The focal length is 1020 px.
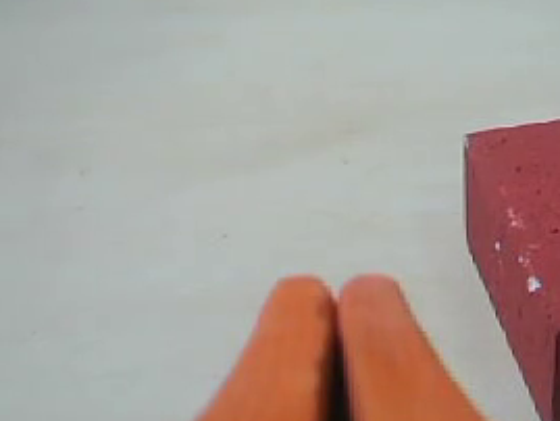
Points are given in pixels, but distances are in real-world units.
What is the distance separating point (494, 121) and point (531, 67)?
62mm

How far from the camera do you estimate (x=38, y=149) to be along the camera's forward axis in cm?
53.3

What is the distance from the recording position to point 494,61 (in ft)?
1.856

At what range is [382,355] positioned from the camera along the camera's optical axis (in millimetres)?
97

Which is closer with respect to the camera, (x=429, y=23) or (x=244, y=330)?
(x=244, y=330)

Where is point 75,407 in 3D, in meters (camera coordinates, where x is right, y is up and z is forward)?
(-0.073, -0.070, 0.385)

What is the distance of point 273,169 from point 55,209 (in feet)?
0.340

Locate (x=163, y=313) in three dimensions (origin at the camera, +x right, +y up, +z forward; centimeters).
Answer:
(-4.6, -4.1, 42.1)

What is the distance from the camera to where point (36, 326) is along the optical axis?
1.385 feet

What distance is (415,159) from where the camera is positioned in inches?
19.42

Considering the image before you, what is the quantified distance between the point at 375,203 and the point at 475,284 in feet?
0.230

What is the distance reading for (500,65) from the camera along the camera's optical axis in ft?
1.846

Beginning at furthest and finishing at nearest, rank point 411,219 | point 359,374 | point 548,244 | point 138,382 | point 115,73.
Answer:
point 115,73
point 411,219
point 138,382
point 548,244
point 359,374

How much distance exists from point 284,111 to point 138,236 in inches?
4.72

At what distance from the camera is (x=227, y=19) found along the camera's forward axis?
642mm

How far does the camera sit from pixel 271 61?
58.9 cm

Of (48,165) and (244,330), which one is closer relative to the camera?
(244,330)

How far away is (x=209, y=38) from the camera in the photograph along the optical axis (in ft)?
2.041

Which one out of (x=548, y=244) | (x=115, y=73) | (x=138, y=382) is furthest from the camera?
(x=115, y=73)

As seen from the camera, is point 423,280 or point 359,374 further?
point 423,280

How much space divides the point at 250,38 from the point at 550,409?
0.340 m

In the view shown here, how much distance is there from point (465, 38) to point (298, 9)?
0.373ft

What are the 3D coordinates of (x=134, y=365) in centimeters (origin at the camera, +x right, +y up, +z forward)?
(-5.4, -5.7, 39.8)
